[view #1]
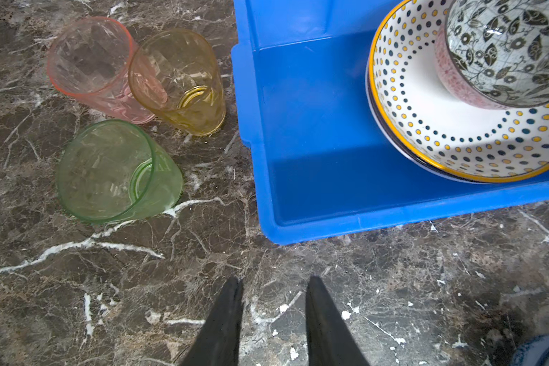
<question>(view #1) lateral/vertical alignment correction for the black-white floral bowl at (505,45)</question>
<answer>Right by 24.5 centimetres, up by 7.1 centimetres</answer>
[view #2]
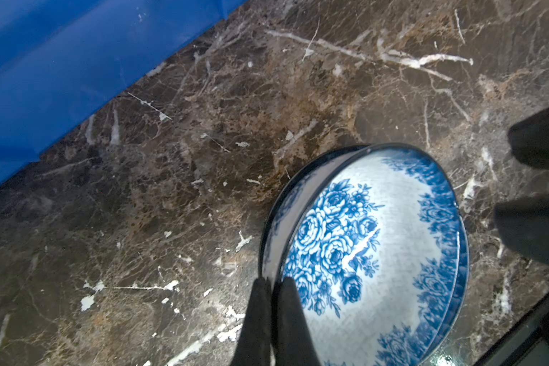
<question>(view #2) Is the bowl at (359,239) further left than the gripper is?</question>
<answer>No</answer>
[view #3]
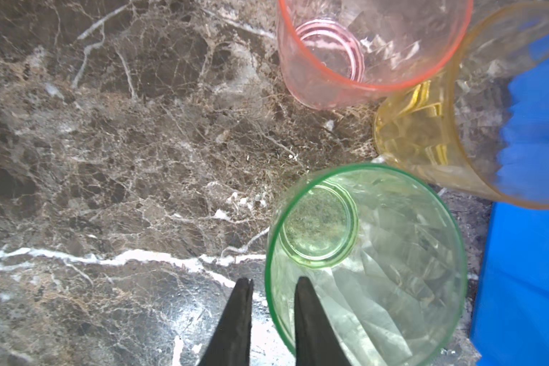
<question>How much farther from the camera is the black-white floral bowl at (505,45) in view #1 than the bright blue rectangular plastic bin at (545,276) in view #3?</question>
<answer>10.3 centimetres</answer>
